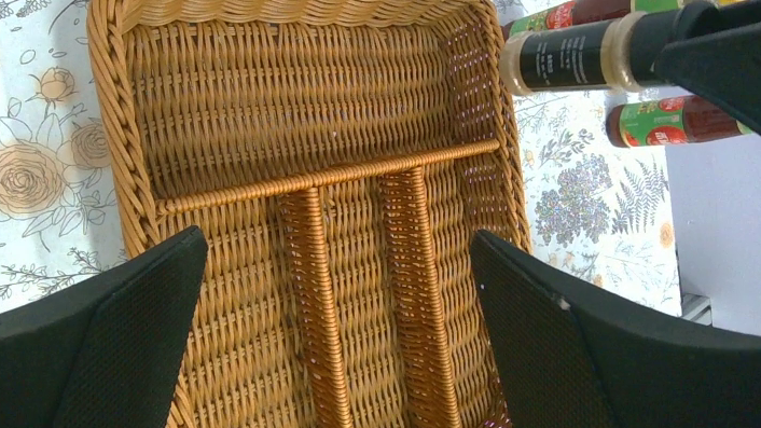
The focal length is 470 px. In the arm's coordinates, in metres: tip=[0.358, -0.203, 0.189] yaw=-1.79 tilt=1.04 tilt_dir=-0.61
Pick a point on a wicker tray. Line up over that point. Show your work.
Wicker tray: pixel (310, 119)
Spot straight below the gripper: (195, 218)
Gap right in the picture ≈ 0.081 m
Gap up in the picture ≈ 0.071 m
Picture right, in the arm's axes = (cos(yaw), sin(yaw)) = (cos(-1.79), sin(-1.79)) = (-0.217, -0.976)
Picture up, in the arm's axes = (-sin(yaw), cos(yaw)) = (0.976, -0.217)
Move = gap right × picture right + gap up × picture up = 0.081 × (-0.217, -0.976) + 0.071 × (0.976, -0.217) = (0.052, -0.094) m
Goal = tip + move = (0.358, -0.203) + (0.052, -0.094) = (0.410, -0.297) m
Distance to move = √(0.052² + (-0.094)²) = 0.107 m
Lined up to begin with (within 0.02 m)? 0.107 ≥ 0.02, so no
